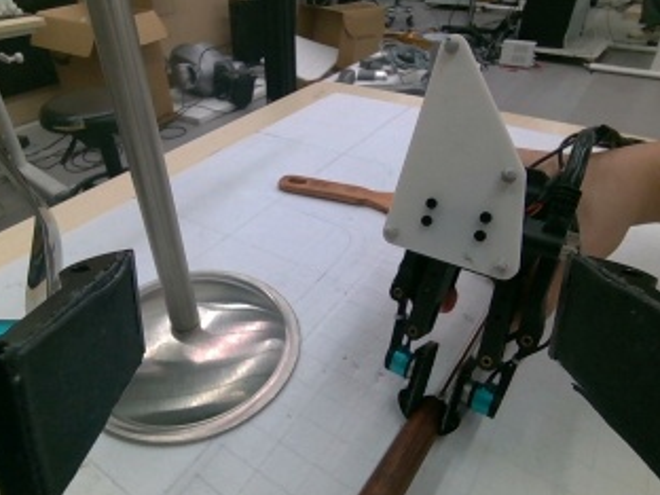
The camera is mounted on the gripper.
deeper object, the handle located at (x=402, y=462) vs the wooden rice paddle located at (x=328, y=189) = wooden rice paddle
camera-to-point at (x=115, y=66) distance (cm) = 19.5
farthest of the point at (x=502, y=295) and the point at (x=316, y=72) = point at (x=316, y=72)
d(the wooden rice paddle located at (x=328, y=189), the handle located at (x=402, y=462)) (cm) = 28.5
true distance the point at (x=466, y=252) to the point at (x=316, y=72) (cm) = 258.9
the point at (x=466, y=252) depth (from camera) (cm) = 18.0
the point at (x=430, y=362) depth estimate (cm) = 25.6
viewer distance to the point at (x=462, y=96) (cm) = 17.1
